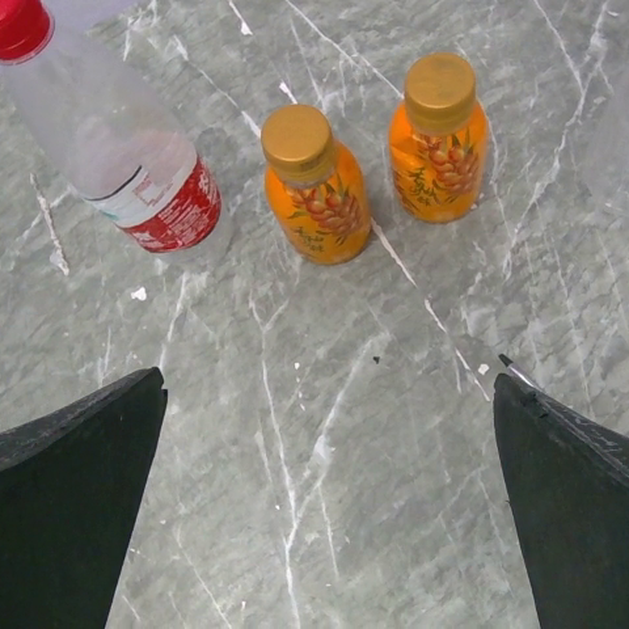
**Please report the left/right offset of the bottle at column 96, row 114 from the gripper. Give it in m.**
Left by 0.118 metres.

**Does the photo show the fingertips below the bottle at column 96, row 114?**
Yes.

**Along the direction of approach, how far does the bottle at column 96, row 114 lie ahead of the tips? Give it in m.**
0.165 metres.

